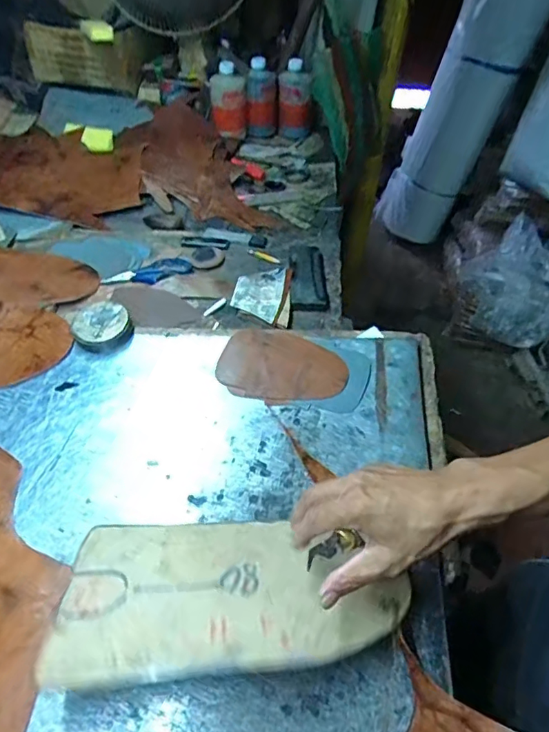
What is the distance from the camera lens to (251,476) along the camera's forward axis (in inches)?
21.95

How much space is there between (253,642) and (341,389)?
1.007ft

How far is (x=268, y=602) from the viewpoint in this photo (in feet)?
1.424

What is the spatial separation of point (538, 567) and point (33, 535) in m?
0.524

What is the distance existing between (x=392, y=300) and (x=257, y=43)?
1.048 m

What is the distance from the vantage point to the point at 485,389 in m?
1.752

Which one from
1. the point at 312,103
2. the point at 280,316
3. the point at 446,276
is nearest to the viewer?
the point at 280,316

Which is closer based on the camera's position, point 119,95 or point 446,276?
point 119,95

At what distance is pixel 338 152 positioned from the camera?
113.3 cm

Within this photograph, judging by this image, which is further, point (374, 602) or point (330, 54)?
point (330, 54)

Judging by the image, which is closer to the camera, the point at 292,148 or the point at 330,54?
the point at 330,54

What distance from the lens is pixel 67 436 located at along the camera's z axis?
1.961ft

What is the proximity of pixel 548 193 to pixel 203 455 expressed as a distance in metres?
1.726

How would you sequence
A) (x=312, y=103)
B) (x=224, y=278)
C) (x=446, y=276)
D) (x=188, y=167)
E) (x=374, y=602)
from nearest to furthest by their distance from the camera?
1. (x=374, y=602)
2. (x=224, y=278)
3. (x=188, y=167)
4. (x=312, y=103)
5. (x=446, y=276)

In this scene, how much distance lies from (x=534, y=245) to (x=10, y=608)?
5.633ft

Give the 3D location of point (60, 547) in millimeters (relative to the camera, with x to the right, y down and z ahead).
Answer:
(-214, 182, 509)

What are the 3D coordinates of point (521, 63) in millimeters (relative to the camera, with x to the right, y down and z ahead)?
(877, -1078, 1811)

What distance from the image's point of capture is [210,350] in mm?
677

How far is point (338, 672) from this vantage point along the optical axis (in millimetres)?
434

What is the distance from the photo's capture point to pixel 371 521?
38.2 cm

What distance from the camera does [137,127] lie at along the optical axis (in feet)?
3.752

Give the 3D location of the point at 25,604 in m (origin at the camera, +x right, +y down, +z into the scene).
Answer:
(-0.231, 0.222, 0.473)

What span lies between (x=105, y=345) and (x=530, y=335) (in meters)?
1.455
